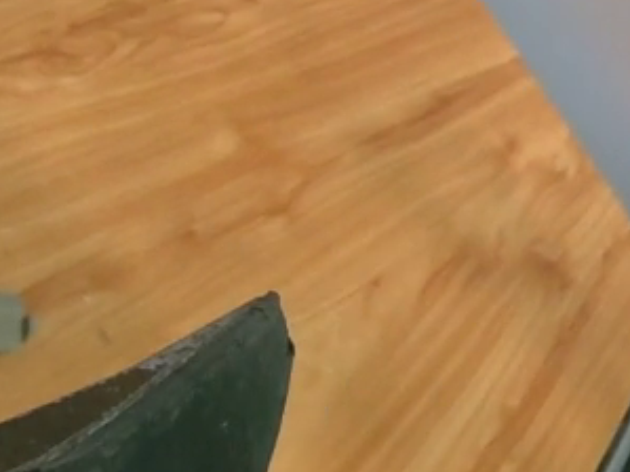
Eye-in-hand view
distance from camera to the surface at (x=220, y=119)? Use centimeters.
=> The surface at (x=220, y=119) sits 51.1 centimeters from the camera.
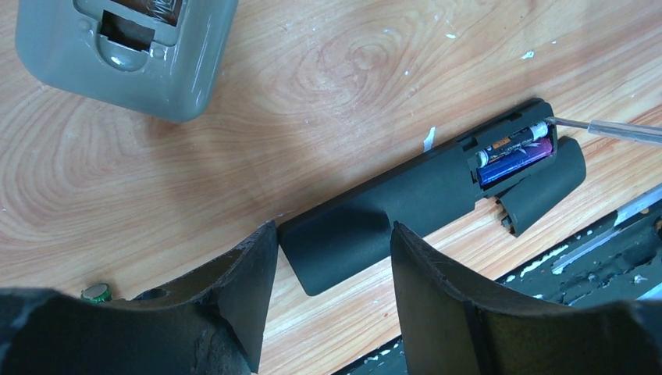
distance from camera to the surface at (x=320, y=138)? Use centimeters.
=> The surface at (x=320, y=138) sits 14.2 centimeters from the camera.
